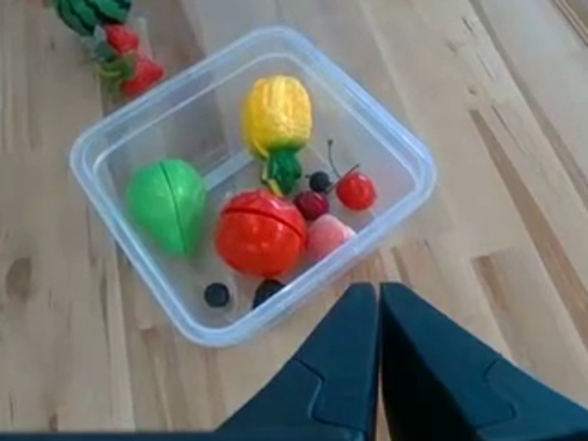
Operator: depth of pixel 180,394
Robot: 35.9 cm
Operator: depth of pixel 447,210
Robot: 39.9 cm
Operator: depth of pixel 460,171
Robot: 41.2 cm
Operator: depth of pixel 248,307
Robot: 38.2 cm
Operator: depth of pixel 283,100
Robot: 39.4 cm
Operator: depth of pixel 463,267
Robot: 38.0 cm
